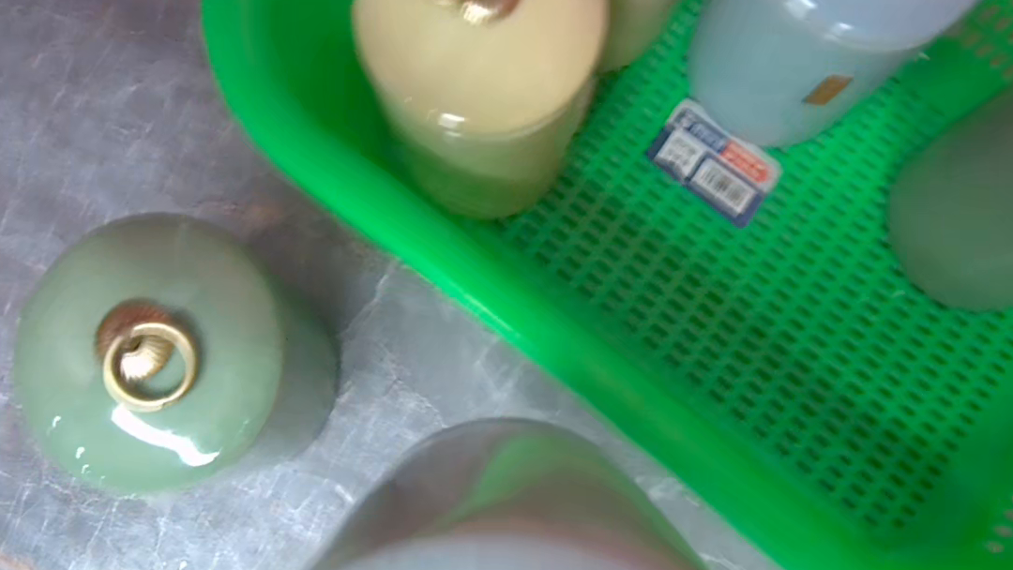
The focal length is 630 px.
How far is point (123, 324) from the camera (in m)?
0.178
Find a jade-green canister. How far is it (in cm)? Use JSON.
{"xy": [174, 367], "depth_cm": 18.0}
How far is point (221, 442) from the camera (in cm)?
18.5
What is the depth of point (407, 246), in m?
0.180
